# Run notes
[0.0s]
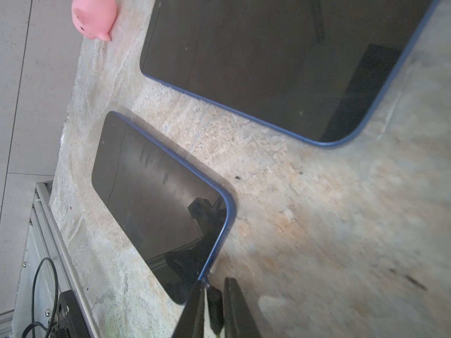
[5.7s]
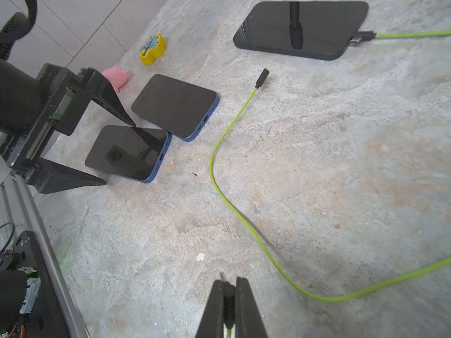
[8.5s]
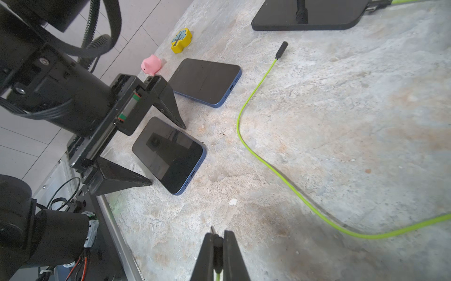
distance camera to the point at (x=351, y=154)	14 centimeters
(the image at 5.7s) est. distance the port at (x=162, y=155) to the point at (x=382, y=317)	25 centimeters
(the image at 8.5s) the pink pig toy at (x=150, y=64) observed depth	36 centimeters
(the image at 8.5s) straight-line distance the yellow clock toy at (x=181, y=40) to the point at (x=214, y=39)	9 centimeters
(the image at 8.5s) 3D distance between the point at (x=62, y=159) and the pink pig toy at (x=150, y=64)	36 centimeters
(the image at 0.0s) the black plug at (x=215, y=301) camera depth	9 centimeters
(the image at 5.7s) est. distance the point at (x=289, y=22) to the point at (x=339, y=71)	10 centimeters
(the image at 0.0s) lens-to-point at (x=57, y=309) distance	20 centimeters
